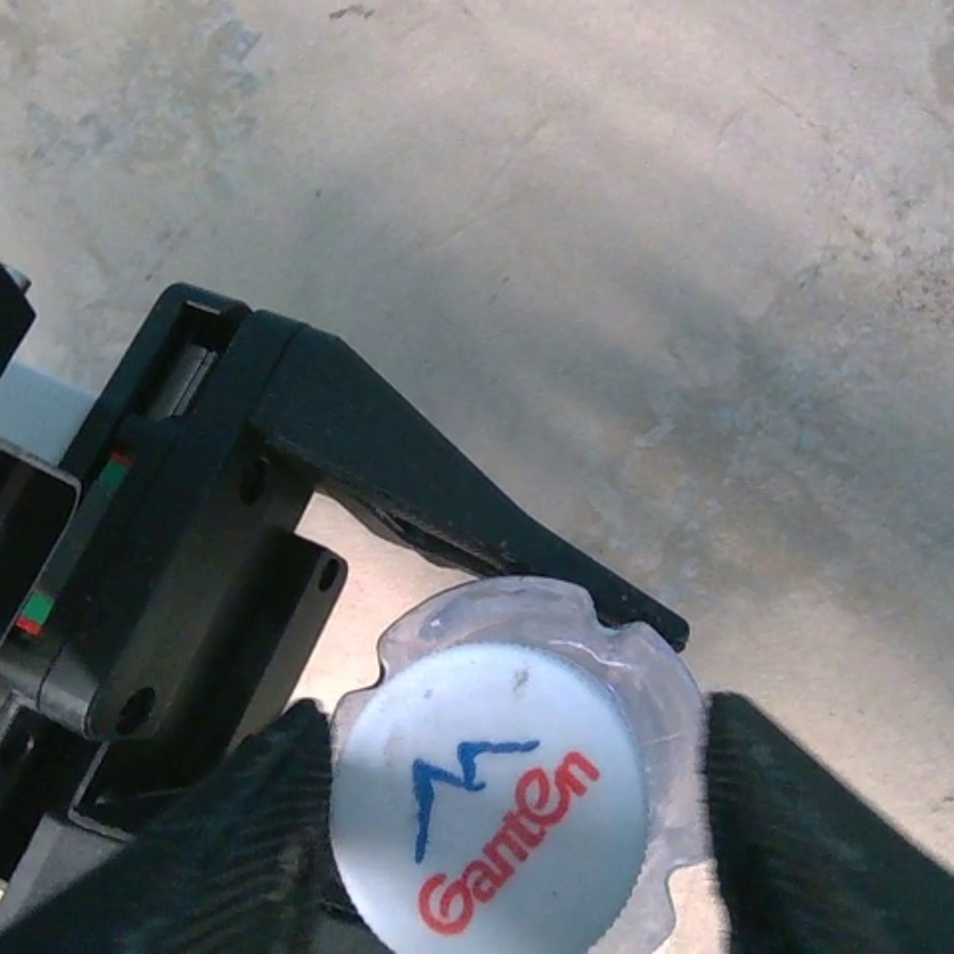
The gripper tips — how far from the white bottle cap located at x=517, y=799? Tell me briefly.
Answer: 1.5 centimeters.
